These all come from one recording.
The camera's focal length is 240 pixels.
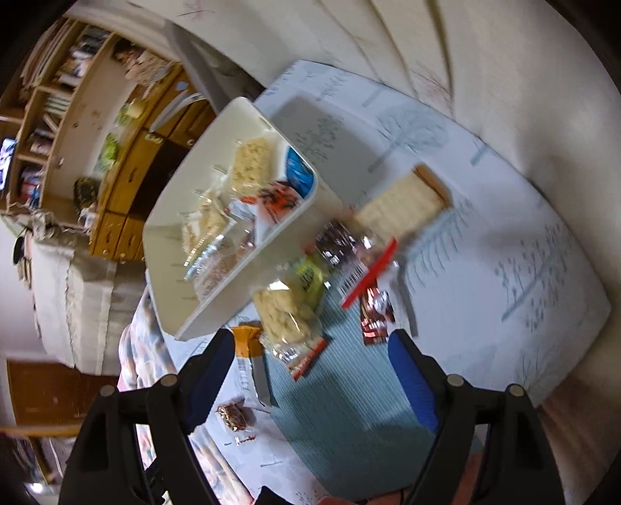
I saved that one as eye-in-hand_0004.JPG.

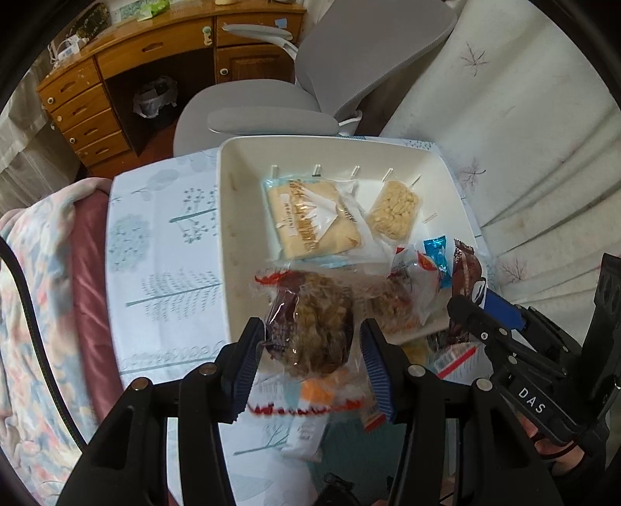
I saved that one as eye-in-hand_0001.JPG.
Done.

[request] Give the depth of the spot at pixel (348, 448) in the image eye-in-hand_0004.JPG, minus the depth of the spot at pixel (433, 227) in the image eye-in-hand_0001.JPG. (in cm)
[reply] -10.6 cm
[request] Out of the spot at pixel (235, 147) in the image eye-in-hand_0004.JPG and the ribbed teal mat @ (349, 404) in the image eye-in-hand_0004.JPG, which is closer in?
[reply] the ribbed teal mat @ (349, 404) in the image eye-in-hand_0004.JPG
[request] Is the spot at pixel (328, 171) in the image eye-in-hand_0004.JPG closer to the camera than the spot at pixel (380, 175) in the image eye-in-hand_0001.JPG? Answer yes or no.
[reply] yes
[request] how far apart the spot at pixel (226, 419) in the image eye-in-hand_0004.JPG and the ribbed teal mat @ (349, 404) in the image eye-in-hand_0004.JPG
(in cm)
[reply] approximately 19.8 cm
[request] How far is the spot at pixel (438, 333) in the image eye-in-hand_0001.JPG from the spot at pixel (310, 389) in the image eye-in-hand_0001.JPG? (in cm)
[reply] approximately 18.8 cm
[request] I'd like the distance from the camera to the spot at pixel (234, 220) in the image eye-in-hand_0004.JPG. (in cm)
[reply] approximately 30.5 cm
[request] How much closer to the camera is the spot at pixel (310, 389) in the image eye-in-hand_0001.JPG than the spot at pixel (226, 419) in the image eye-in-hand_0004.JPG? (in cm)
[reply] 5.3 cm
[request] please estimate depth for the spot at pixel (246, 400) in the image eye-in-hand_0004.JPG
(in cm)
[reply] approximately 29.8 cm
